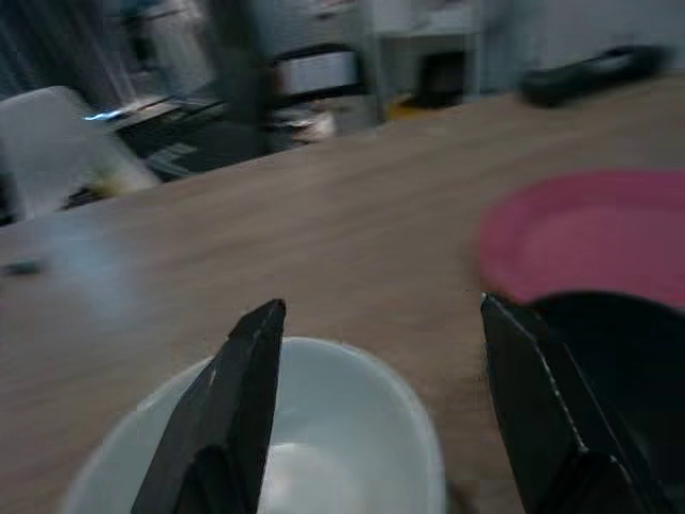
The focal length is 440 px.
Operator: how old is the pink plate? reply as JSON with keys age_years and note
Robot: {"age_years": null, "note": "can't tell the plate's age from a photo"}
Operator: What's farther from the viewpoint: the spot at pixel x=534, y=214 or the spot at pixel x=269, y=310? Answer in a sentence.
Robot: Out of the spot at pixel x=534, y=214 and the spot at pixel x=269, y=310, the one further from the camera is the spot at pixel x=534, y=214.
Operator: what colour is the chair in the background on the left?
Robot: white or light grey
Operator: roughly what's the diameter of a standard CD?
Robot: about 12 cm
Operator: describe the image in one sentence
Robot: A blurry view past two black gripper fingers of a wood-look table with a white bowl, a pink plate and a black round item on it, and a cluttered room with a white chair behind.
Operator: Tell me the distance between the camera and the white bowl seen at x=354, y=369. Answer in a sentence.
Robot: The distance between the lens and the white bowl seen at x=354, y=369 is 8.5 in.
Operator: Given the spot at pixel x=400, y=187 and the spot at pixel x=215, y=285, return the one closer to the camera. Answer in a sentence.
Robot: Comparing how far the spot at pixel x=400, y=187 and the spot at pixel x=215, y=285 are from the camera, the nearer is the spot at pixel x=215, y=285.
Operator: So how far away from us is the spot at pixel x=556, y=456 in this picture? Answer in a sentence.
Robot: The distance between the camera and the spot at pixel x=556, y=456 comes out to 2.7 in.
